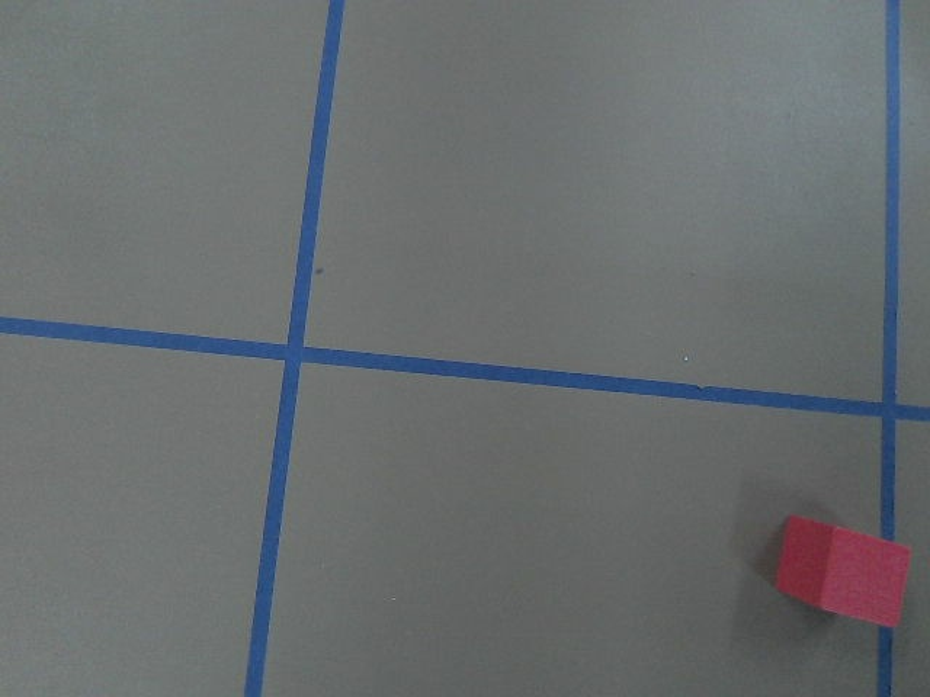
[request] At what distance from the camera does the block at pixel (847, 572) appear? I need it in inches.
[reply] 15.6
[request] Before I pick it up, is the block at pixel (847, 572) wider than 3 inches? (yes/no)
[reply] no
